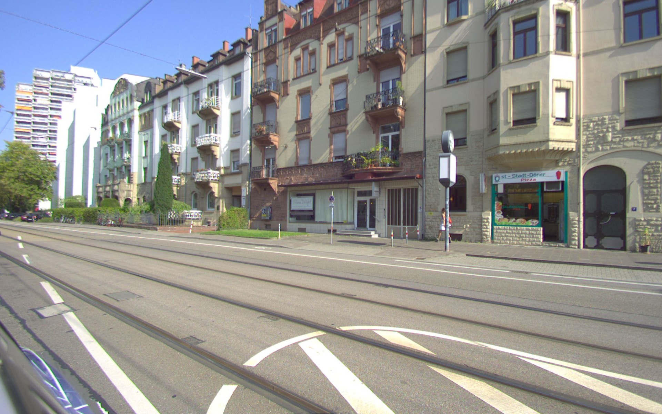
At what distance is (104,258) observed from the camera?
1095cm

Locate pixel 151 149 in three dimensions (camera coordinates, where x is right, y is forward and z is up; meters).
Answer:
(-22.31, 43.99, 6.97)

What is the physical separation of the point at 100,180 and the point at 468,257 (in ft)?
198

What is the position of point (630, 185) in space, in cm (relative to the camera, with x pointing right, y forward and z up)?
(1260, 1422, 81)

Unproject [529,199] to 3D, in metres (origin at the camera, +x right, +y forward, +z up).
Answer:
(11.61, 19.65, 0.34)

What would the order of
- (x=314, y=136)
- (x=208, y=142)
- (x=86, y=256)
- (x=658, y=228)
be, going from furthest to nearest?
1. (x=208, y=142)
2. (x=314, y=136)
3. (x=658, y=228)
4. (x=86, y=256)

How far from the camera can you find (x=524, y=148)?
15.8m

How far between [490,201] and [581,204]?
3719 mm

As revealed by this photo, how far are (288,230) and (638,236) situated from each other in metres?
20.5

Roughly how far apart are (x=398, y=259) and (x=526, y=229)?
734cm

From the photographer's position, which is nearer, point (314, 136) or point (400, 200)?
point (400, 200)

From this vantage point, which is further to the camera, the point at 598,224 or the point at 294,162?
the point at 294,162

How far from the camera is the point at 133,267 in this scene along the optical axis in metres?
9.06

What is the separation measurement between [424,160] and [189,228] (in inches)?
833

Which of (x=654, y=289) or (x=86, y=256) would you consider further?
(x=86, y=256)

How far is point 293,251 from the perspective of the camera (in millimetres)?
16247

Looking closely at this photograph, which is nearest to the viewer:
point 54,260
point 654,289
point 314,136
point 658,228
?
point 654,289

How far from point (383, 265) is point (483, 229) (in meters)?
8.92

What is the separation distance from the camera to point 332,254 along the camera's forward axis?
1551 cm

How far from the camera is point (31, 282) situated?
701 centimetres

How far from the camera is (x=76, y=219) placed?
44.3m

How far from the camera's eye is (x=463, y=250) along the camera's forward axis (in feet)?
49.6

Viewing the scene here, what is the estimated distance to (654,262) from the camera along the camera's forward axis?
1157 cm
